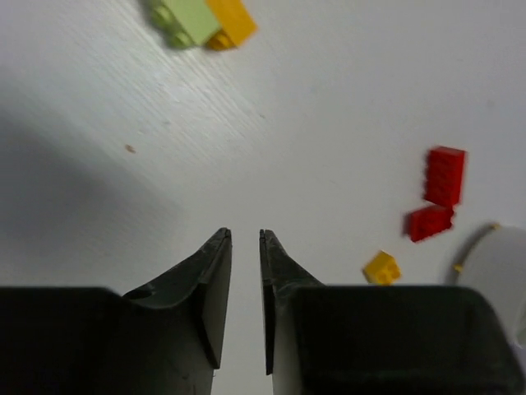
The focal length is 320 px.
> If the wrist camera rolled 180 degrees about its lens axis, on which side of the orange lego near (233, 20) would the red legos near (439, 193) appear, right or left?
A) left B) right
A
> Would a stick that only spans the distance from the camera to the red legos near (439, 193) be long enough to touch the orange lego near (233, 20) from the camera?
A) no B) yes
B
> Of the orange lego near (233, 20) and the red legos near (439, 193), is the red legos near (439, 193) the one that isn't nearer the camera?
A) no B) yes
B
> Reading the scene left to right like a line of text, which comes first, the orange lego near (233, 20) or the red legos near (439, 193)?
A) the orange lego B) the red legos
A
